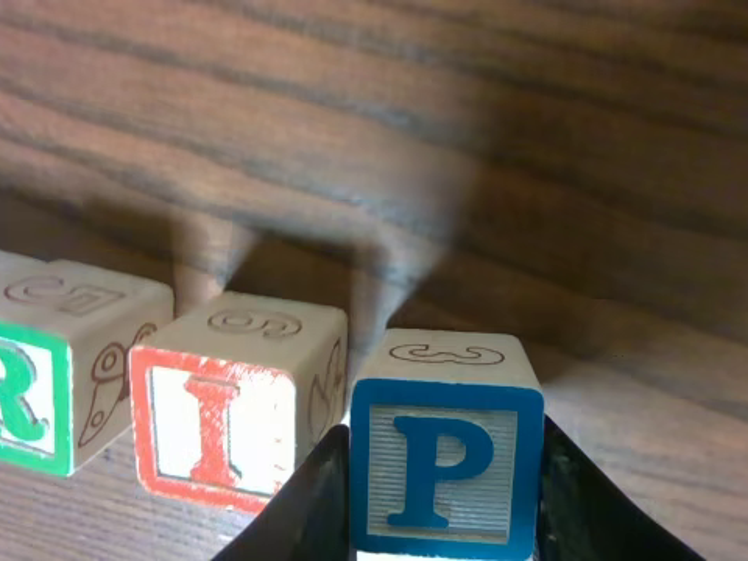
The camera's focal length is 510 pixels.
> With depth held fixed, what translation aligns the gripper with the green block, in cm?
left by 7.5 / up by 2.1
> With depth held fixed, what translation aligns the gripper with the red-lettered wooden cube near (239, 368), in cm?
left by 3.0 / up by 2.3
